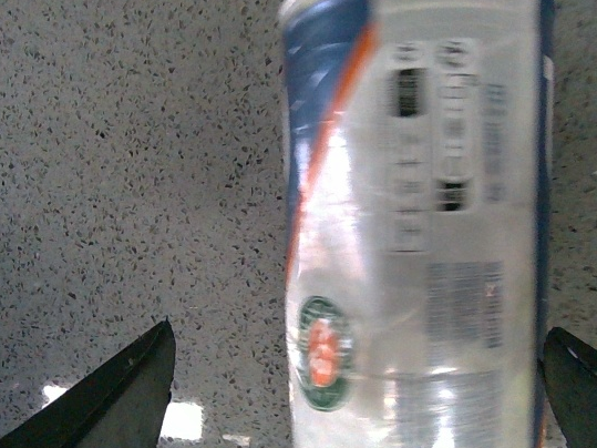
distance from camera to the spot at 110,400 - 0.074m
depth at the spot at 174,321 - 0.181m
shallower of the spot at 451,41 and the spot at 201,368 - The spot at 451,41
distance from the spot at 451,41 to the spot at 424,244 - 0.036m
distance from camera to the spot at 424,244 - 0.080m
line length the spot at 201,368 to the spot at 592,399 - 0.140m
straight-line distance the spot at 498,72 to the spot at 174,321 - 0.150m
